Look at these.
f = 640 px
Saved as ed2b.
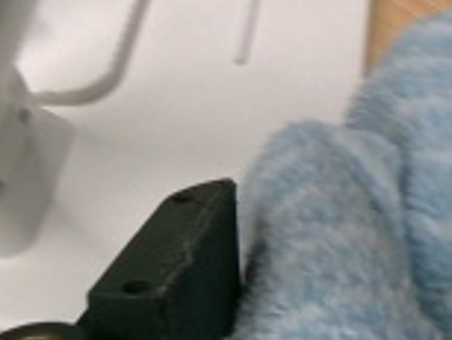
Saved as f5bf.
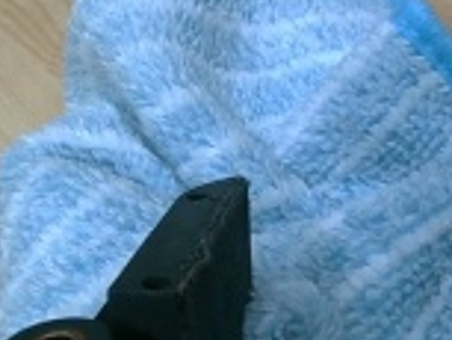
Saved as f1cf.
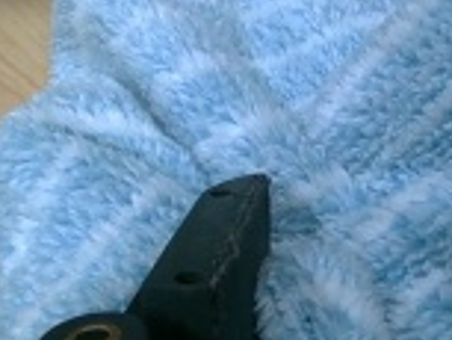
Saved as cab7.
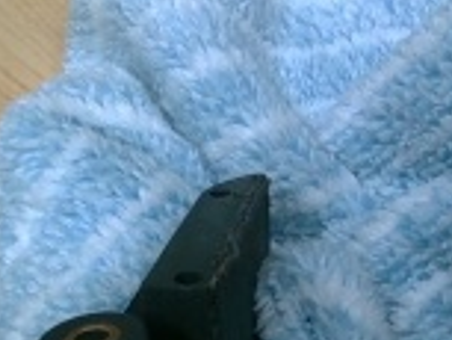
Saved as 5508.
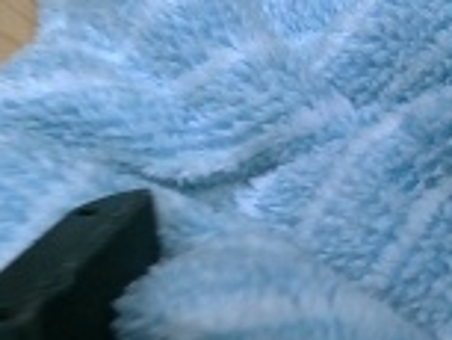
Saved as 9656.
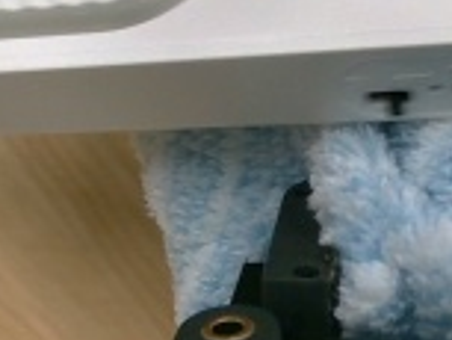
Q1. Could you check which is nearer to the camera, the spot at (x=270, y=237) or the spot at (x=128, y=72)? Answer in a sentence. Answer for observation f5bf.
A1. The closer one is the spot at (x=270, y=237).

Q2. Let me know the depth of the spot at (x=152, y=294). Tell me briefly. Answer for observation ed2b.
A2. Around 7.3 centimeters.

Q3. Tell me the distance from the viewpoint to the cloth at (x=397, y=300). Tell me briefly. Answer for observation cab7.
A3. Somewhere near 9.1 centimeters.

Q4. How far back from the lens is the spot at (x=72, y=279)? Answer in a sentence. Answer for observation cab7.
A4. That's 10.1 centimeters.

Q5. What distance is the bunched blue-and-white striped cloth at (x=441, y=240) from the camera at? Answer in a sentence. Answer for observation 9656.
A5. The bunched blue-and-white striped cloth at (x=441, y=240) sits about 7.6 centimeters away.

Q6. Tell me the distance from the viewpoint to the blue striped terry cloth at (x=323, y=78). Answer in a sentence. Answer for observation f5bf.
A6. I'd estimate 15.1 centimeters.

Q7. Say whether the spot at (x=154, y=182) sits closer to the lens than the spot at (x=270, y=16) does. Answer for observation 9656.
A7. no

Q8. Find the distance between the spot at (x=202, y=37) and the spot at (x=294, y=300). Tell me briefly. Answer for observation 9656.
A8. roughly 3.5 centimeters

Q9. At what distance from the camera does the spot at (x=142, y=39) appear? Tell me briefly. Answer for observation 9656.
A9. Maybe 8.7 centimeters.

